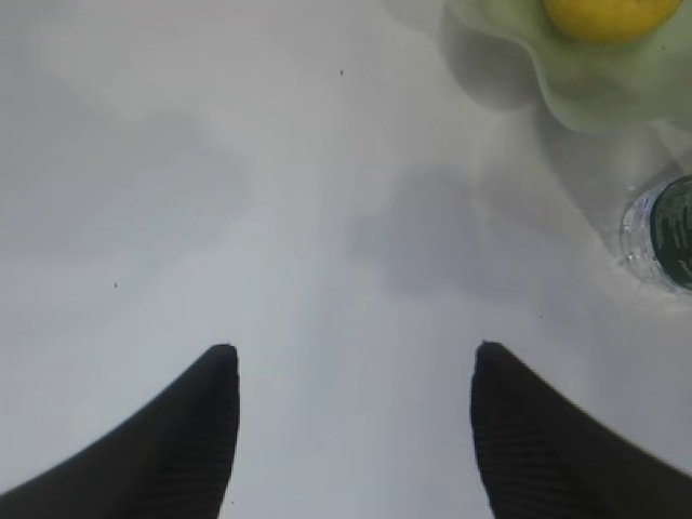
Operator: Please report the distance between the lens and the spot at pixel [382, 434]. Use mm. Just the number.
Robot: 249
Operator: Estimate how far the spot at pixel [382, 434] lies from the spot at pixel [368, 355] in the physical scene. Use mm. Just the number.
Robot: 37
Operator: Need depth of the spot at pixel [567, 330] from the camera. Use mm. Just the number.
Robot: 262
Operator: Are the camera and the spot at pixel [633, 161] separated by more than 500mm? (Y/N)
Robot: N.
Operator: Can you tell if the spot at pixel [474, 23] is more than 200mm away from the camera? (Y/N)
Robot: Y.
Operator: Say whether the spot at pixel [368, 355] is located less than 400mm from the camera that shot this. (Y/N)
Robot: Y.
